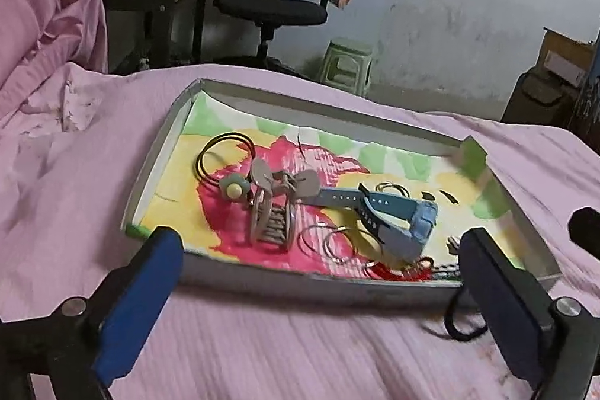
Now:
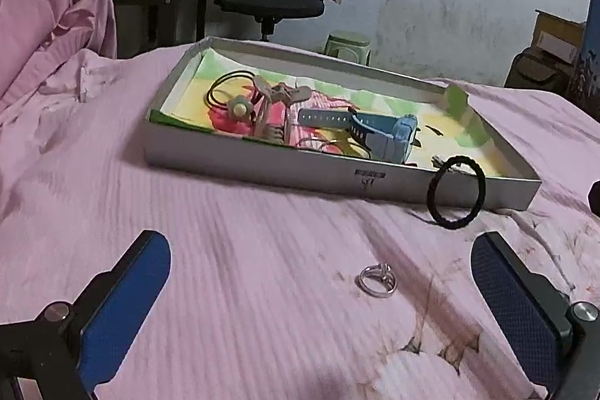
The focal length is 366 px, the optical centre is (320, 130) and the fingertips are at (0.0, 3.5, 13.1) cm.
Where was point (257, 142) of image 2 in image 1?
[257, 268]
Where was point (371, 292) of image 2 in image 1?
out of view
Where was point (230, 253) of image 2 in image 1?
out of view
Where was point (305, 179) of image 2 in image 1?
[310, 299]
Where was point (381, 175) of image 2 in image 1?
[396, 293]
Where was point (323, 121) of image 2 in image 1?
[330, 200]
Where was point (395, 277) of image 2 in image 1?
out of view
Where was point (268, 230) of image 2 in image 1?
[269, 372]
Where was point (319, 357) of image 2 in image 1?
out of view
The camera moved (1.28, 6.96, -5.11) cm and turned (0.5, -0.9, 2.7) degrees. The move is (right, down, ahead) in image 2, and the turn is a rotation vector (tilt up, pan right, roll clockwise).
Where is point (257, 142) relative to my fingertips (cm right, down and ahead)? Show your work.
Same point in image 1: (257, 268)
Lens distortion: small
With the camera's turn undone = (257, 268) rotated by (-0.5, 0.9, -2.7) degrees = (269, 274)
Disparity in y = 274 - 142 = 132 px
Pixels from centre = 274 - 130 = 144 px
Depth = (focal length * move down - pixels from centre * move ahead) / disparity = (366 * 6.96 - 144 * (-5.11)) / 132 = (2547.36 - (-735.84)) / 132 = 3283.2 / 132 = 24.9 cm
Right of the camera = (x - centre x) * depth / focal length = (257 - 320) * 24.9 / 366 = -4.3 cm
Down from the camera = (y - centre y) * depth / focal length = (142 - 130) * 24.9 / 366 = 0.8 cm
Offset = (right, down, depth) - fingertips = (-4.3, 0.8, 24.9) - (0.0, 3.5, 13.1) = (-4.3, -2.7, 11.8) cm
Is that point where the fingertips would close? no
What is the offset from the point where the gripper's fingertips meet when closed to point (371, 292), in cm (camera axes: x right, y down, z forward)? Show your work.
Same point in image 1: out of view, so can't triangulate
Depth: about 17.2 cm
Right of the camera: about 2.6 cm
Down from the camera: about 8.3 cm
Offset = (right, down, depth) - fingertips = (2.6, 8.3, 17.2) - (0.0, 3.5, 13.1) = (2.6, 4.8, 4.1) cm
Is that point where the fingertips would close? no
